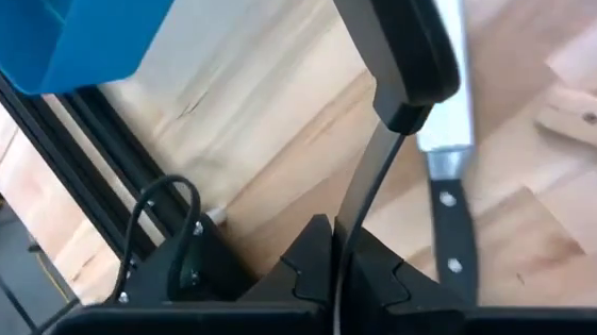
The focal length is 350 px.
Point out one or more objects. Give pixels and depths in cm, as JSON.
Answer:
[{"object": "black-handled knife", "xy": [446, 173], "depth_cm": 17.6}]

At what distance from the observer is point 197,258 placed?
231 millimetres

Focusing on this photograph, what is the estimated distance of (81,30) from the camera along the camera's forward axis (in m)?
0.192

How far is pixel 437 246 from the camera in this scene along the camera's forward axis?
0.597 feet

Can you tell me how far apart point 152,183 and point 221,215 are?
2.20 inches

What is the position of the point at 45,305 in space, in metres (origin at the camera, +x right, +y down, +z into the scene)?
(-1.254, 0.685, 1.663)

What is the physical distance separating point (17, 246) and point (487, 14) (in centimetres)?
212.8

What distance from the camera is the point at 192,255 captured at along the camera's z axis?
232 mm

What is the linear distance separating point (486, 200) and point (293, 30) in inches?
5.67

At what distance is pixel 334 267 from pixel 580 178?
0.499 ft

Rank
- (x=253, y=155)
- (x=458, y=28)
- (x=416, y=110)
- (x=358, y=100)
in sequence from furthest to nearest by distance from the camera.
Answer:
1. (x=253, y=155)
2. (x=358, y=100)
3. (x=458, y=28)
4. (x=416, y=110)

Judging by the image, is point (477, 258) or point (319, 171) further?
point (319, 171)

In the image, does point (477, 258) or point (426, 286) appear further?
point (477, 258)

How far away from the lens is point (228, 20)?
215 mm

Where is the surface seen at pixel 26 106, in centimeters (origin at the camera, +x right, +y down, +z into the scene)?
(-21.8, -4.9, 27.3)

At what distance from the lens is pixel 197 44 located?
0.226 meters

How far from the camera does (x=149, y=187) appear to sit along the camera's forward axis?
0.805ft

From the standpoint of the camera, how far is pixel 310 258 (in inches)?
2.93
